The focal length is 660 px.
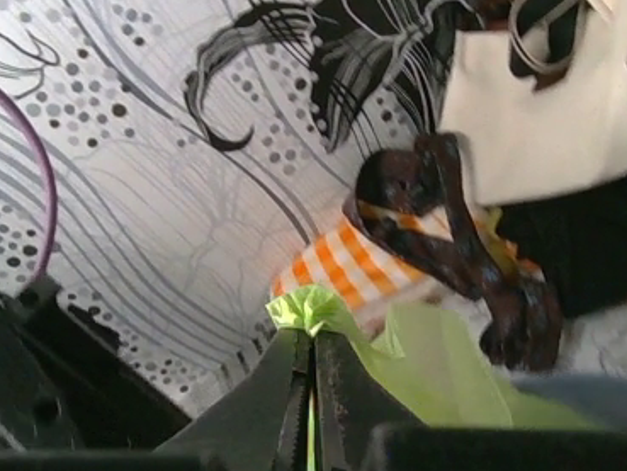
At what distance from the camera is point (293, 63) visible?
76.2 cm

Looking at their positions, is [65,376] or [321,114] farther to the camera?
[321,114]

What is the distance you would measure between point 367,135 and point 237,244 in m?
0.22

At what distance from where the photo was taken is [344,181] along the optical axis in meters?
0.88

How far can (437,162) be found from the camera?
77.6 cm

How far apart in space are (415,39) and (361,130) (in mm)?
127

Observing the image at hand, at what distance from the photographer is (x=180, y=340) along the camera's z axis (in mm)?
913

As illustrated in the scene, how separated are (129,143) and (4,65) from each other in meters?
0.15

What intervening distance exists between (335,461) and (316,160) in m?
0.78

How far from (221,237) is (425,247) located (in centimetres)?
26.0

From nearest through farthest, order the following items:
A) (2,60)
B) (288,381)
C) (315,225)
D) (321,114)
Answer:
(288,381), (2,60), (321,114), (315,225)

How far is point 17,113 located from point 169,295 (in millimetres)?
307

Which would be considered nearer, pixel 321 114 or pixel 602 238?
pixel 602 238

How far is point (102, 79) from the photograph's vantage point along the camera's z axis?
683 mm

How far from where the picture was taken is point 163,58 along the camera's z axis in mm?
698

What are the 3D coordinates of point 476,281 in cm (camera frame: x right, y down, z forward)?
(18.1, 5.1, 73.4)

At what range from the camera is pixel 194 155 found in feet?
2.54

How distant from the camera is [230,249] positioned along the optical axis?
0.86 metres

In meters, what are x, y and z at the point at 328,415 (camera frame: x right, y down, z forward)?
(0.002, 0.025, 0.090)

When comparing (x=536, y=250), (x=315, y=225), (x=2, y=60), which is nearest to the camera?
(x=2, y=60)

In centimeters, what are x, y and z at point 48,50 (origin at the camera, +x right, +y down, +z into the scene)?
(-26.0, -18.2, 64.7)

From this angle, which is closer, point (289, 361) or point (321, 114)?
point (289, 361)

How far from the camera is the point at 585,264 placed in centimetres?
67.6
